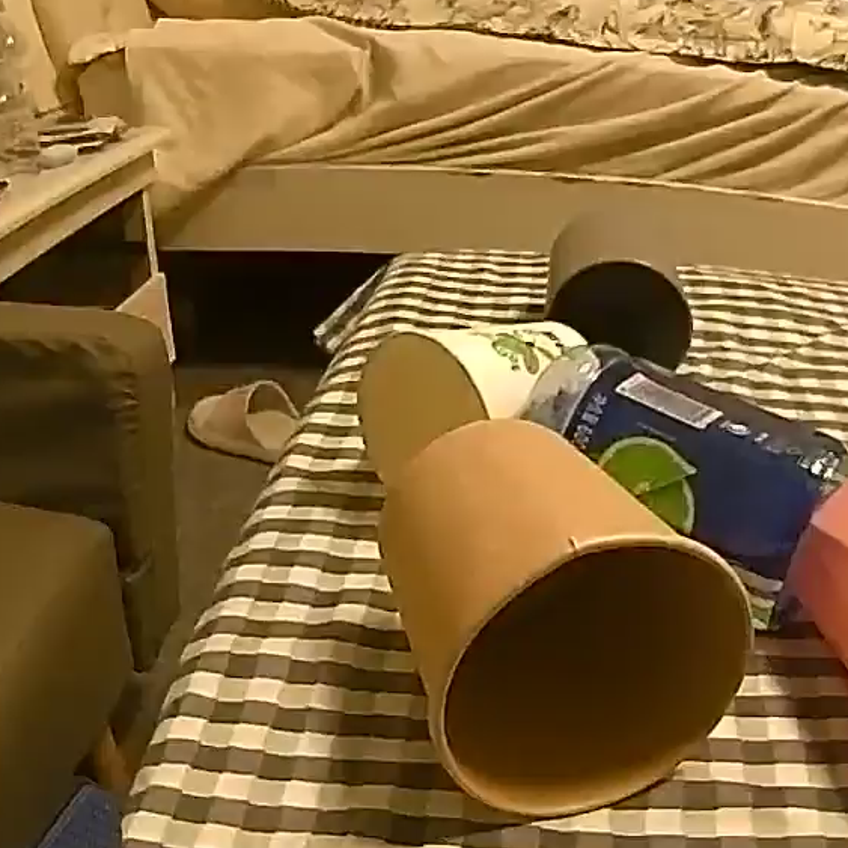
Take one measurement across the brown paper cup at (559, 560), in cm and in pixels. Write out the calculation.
True size ≈ 11.2 cm
Edges: (521, 422), (624, 795)
Apparent size = √((624 - 521)² + (795 - 422)²) = 387 px
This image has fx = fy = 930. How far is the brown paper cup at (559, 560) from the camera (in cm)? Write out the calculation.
Distance from the camera = focal length · true size / apparent size = 930 · 11.2 / 387 = 26.9 cm
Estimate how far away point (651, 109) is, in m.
1.226
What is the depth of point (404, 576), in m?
0.253
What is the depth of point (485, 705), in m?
0.270
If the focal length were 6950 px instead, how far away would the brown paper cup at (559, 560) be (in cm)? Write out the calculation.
Distance from the camera = focal length · true size / apparent size = 6950 · 11.2 / 387 = 201.1 cm
